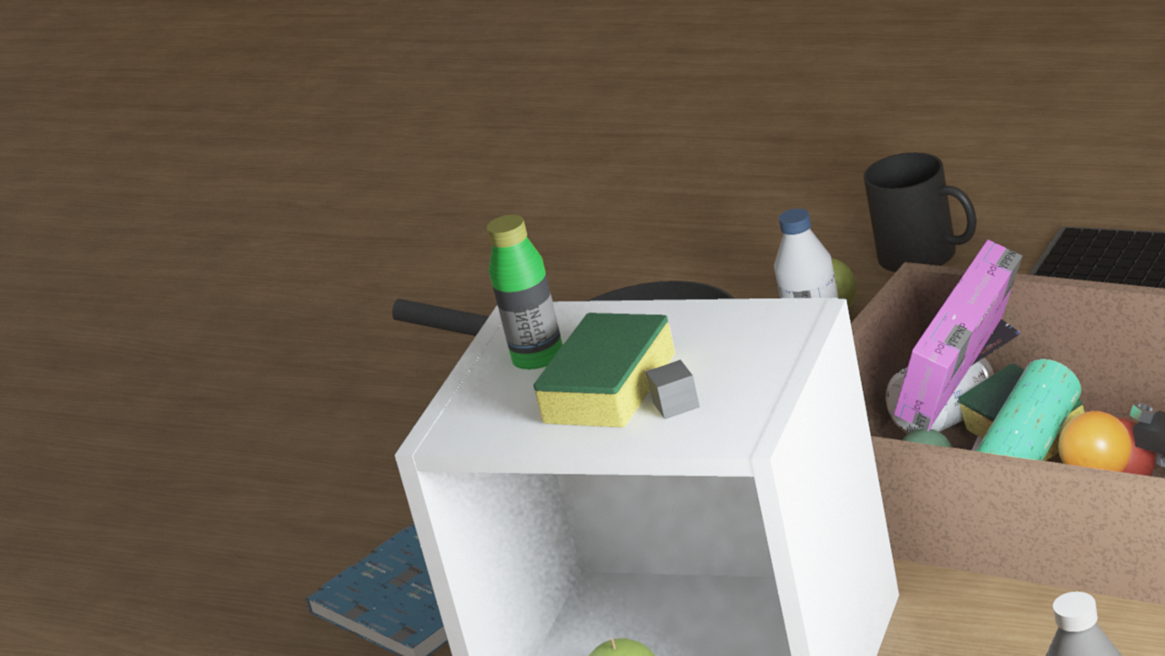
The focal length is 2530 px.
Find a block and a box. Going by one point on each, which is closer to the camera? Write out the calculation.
Block: pixel (673, 389), depth ≈ 193.0 cm
Box: pixel (957, 335), depth ≈ 223.5 cm
Compare the depths: 193.0 < 223.5
Closer: block
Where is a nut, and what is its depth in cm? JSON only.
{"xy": [1143, 412], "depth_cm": 218.4}
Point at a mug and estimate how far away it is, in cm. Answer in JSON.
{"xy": [914, 210], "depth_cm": 263.2}
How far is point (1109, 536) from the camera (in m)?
2.086
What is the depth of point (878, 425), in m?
2.405
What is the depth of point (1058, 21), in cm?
314.6
